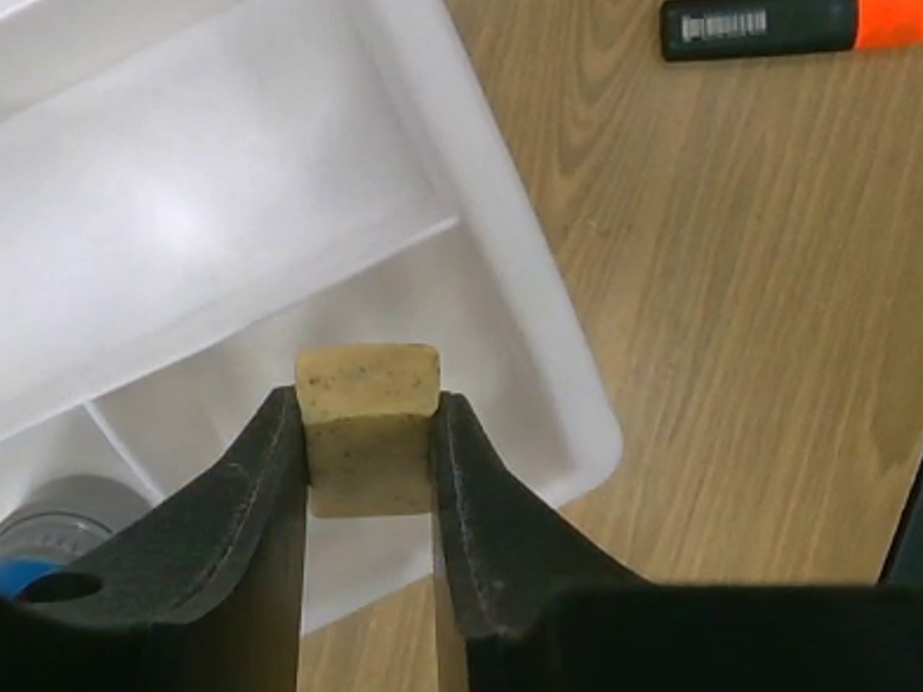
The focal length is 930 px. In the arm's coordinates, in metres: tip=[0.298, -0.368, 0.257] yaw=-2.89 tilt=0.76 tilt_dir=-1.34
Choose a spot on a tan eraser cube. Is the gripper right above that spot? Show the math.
Tan eraser cube: at (368, 398)
Spot straight below the gripper: (374, 409)
Offset right in the picture ≈ -0.001 m
Offset up in the picture ≈ 0.005 m
Picture right, in the arm's axes = (cos(yaw), sin(yaw)) = (cos(-2.89), sin(-2.89)) = (-0.969, -0.249)
Picture up, in the arm's axes = (-sin(yaw), cos(yaw)) = (0.249, -0.969)
Move = offset right × picture right + offset up × picture up = -0.001 × (-0.969, -0.249) + 0.005 × (0.249, -0.969) = (0.002, -0.005) m
Goal = tip + move = (0.298, -0.368) + (0.002, -0.005) = (0.300, -0.373) m
Length of the move = √(0.002² + (-0.005)²) = 0.005 m
Lined up (within 0.02 m)? 0.005 < 0.02, so yes
